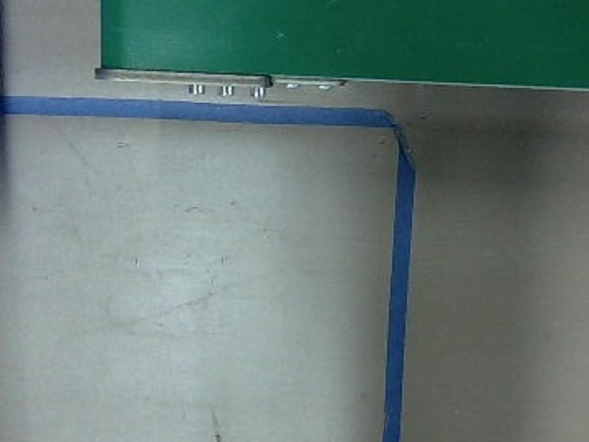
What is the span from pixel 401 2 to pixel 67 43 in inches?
7.49

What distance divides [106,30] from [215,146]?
0.099 metres

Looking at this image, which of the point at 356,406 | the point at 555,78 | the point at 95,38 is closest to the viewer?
the point at 555,78

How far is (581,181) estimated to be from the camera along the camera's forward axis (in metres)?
0.420

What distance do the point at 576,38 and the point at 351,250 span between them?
0.168 meters

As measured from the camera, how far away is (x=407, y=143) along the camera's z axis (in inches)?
16.61

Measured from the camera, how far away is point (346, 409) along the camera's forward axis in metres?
0.454

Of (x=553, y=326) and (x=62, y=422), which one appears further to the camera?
(x=62, y=422)

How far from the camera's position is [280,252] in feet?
1.437

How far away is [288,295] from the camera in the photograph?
1.453 ft

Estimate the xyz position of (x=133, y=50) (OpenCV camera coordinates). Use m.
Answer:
(-0.073, -0.077, 0.350)

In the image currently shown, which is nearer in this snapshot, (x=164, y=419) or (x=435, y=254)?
(x=435, y=254)

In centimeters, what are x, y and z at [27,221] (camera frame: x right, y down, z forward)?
(-15.1, 0.0, 44.3)

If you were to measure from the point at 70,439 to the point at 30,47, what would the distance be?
0.230 m

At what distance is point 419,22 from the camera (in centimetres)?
34.1

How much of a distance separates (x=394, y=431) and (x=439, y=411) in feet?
0.095

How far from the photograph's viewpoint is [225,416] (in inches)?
18.08

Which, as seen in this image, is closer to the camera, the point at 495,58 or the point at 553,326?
the point at 495,58

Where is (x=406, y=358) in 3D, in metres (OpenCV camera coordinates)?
(0.065, 0.080, 0.446)

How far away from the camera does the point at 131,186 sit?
436 mm

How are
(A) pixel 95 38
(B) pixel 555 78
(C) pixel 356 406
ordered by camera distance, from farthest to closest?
1. (C) pixel 356 406
2. (A) pixel 95 38
3. (B) pixel 555 78

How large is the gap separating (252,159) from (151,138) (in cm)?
5.7

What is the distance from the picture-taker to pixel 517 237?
0.429m
